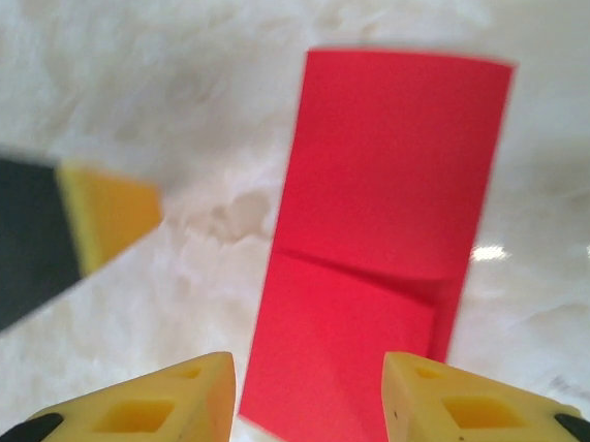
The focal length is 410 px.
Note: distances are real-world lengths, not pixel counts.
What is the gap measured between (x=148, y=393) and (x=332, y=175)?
0.140 m

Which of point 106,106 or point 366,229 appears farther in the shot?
point 106,106

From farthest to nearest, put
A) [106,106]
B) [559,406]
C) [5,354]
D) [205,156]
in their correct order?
1. [5,354]
2. [106,106]
3. [205,156]
4. [559,406]

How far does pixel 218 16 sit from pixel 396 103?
0.124 metres

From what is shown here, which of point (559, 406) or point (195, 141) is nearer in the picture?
point (559, 406)

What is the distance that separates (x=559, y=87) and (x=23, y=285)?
0.619 ft

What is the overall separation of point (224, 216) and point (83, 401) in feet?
0.524

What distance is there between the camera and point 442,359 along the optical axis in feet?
0.543

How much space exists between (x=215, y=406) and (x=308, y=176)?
13.7 cm

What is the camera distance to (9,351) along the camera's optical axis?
33.0 cm

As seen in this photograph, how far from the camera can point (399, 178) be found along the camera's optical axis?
0.583ft

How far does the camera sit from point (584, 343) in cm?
14.1

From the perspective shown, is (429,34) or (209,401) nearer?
(209,401)

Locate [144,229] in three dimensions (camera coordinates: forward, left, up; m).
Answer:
(0.156, 0.057, -0.003)

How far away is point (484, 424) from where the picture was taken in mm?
71

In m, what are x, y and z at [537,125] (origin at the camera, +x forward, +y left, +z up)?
(0.152, -0.093, 0.037)

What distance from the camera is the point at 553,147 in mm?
149

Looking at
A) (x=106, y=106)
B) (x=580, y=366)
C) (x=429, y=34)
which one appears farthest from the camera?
(x=106, y=106)

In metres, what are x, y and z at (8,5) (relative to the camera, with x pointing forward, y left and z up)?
(0.353, 0.247, 0.186)

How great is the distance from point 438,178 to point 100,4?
270 mm

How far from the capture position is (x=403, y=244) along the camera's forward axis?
0.176 meters

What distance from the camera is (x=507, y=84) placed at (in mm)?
157

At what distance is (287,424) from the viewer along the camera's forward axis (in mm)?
201
